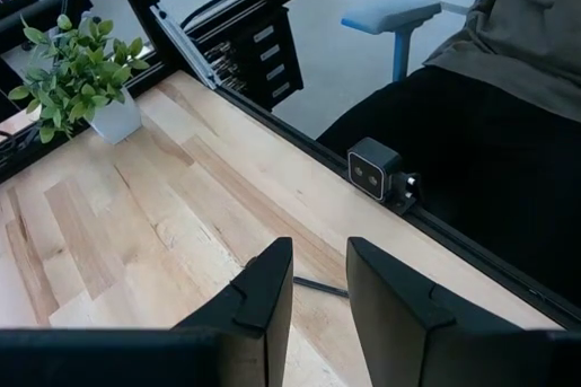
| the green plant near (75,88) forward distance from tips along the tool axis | 352 mm |
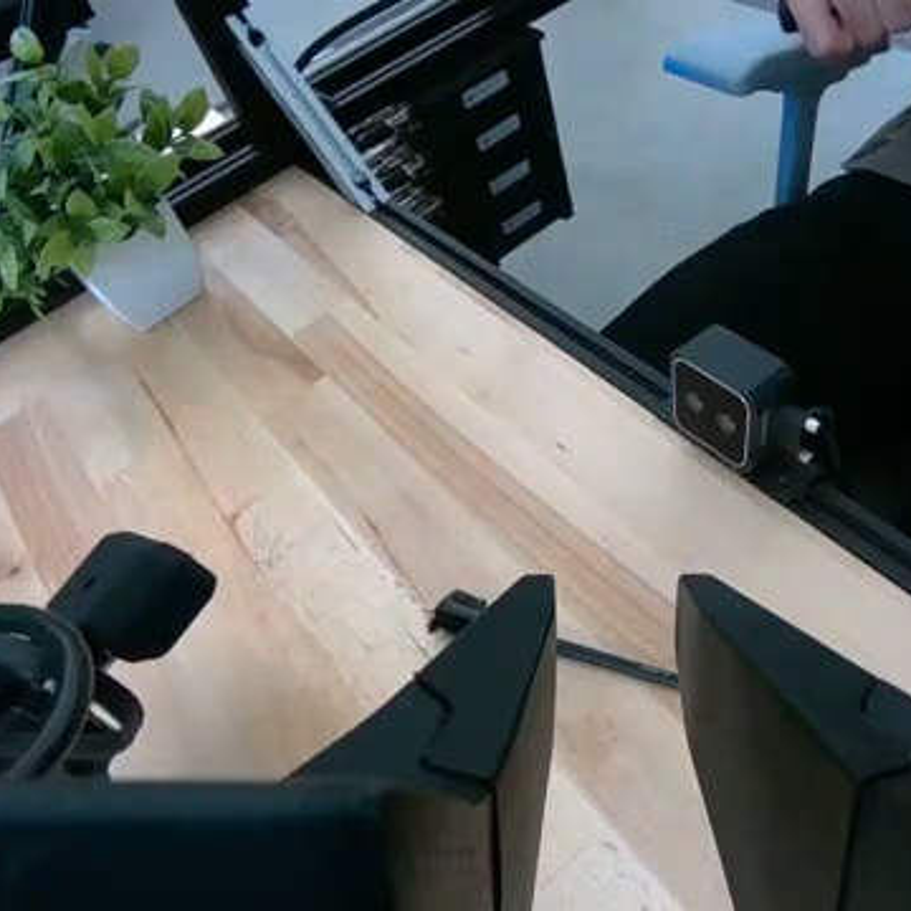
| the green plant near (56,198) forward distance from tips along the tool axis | 349 mm |
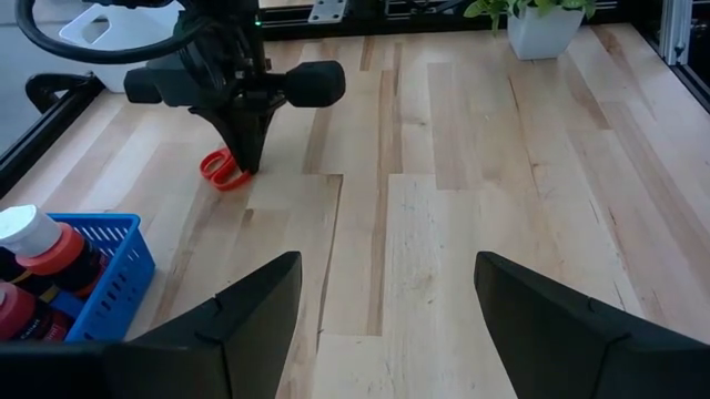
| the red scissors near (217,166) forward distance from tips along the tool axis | 266 mm |
